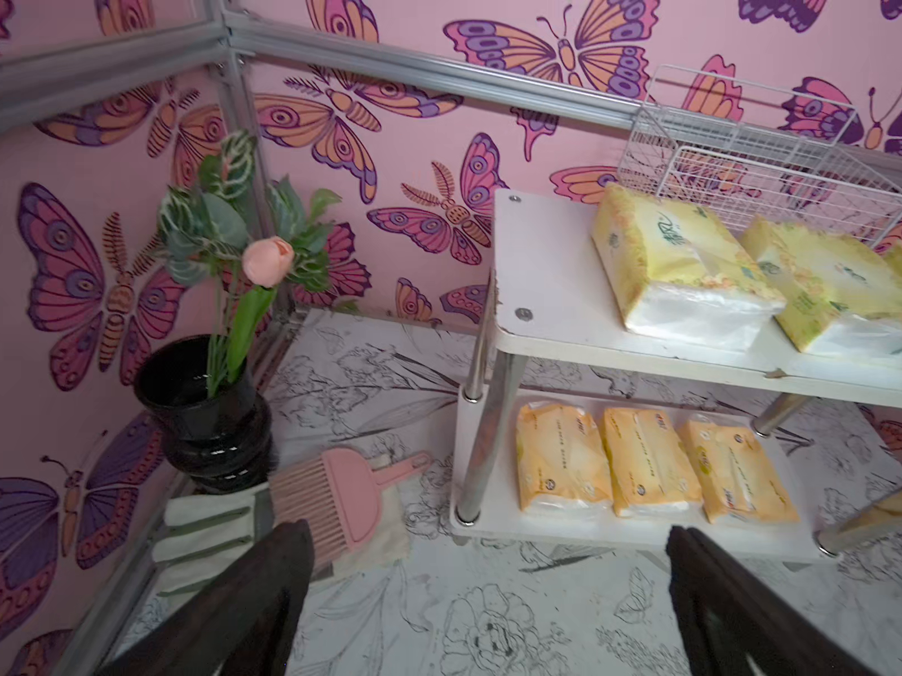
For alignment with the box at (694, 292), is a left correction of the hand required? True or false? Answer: False
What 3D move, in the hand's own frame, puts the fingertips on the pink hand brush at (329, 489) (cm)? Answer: Go 19.8 centimeters to the left, 28.5 centimeters down and 27.3 centimeters forward.
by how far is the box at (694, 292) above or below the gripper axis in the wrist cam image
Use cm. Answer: You need 0.5 centimeters up.
